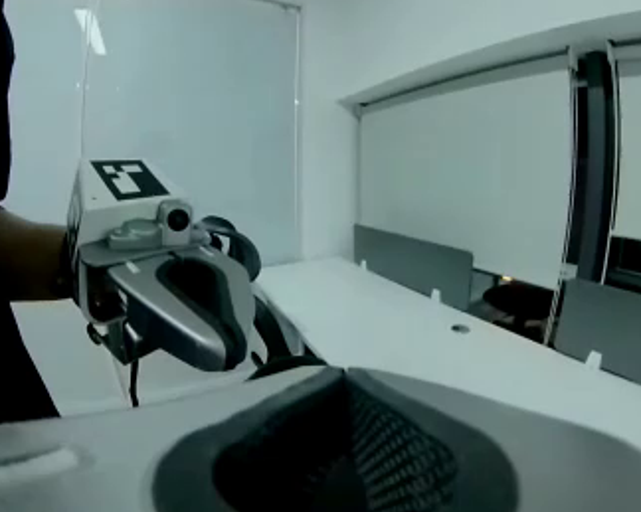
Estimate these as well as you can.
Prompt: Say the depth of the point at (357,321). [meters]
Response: The point at (357,321) sits about 1.119 m away.

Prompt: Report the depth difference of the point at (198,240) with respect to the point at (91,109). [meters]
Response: Just about -0.920 m.

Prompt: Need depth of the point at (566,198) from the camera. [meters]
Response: 0.829 m from the camera.

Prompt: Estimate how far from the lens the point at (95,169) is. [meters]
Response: It's about 0.203 m away.

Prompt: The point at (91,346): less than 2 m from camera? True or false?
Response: True.

